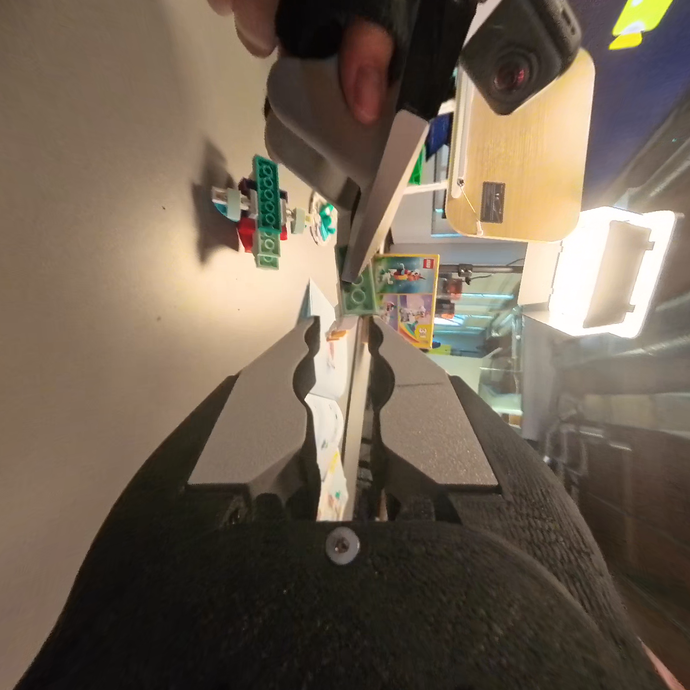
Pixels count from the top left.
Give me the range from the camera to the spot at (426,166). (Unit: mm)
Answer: 3444 millimeters
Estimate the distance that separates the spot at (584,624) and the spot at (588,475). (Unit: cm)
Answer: 542.9 centimeters
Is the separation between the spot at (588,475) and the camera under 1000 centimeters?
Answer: yes
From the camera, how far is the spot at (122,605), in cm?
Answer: 4.4 centimeters
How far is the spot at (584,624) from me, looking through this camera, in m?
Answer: 0.042 meters
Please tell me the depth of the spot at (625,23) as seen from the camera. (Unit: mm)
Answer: 1071 millimeters
